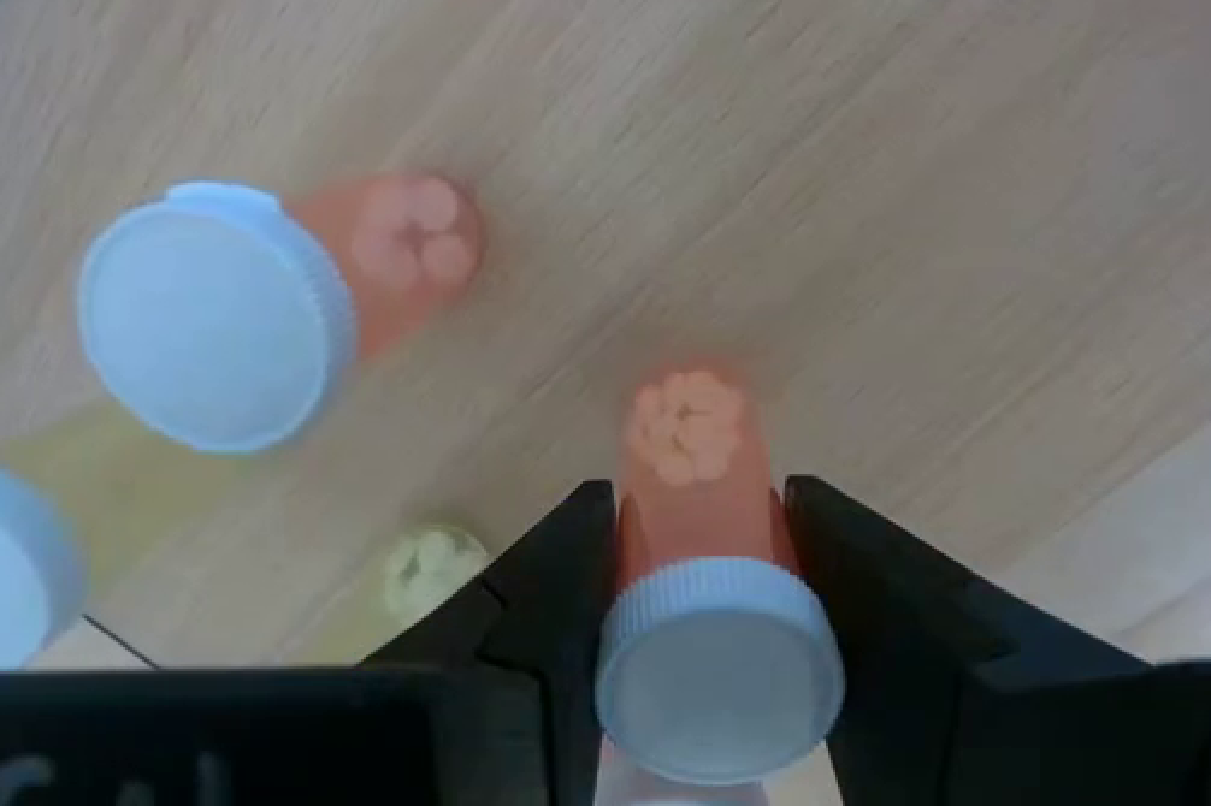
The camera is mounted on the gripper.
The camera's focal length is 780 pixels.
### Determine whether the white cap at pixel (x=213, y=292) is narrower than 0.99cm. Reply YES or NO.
NO

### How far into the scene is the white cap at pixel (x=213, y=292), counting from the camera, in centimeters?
approx. 7.0cm

